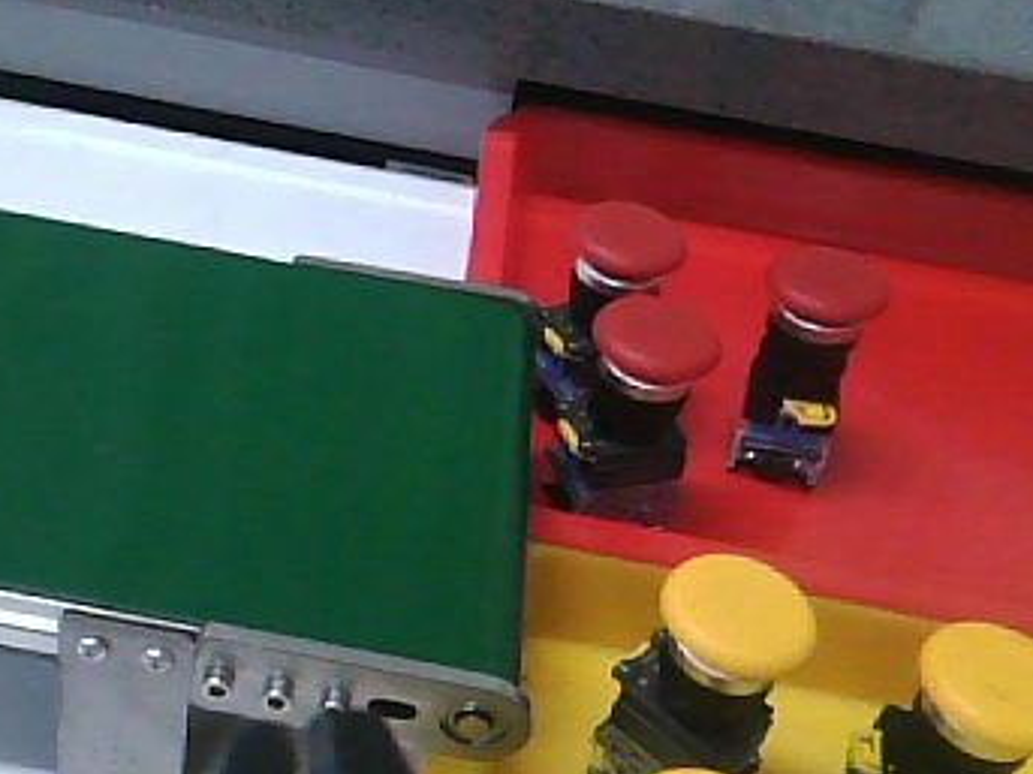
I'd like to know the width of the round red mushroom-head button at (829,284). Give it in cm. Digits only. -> 3.4
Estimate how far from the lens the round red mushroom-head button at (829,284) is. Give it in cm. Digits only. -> 46.8
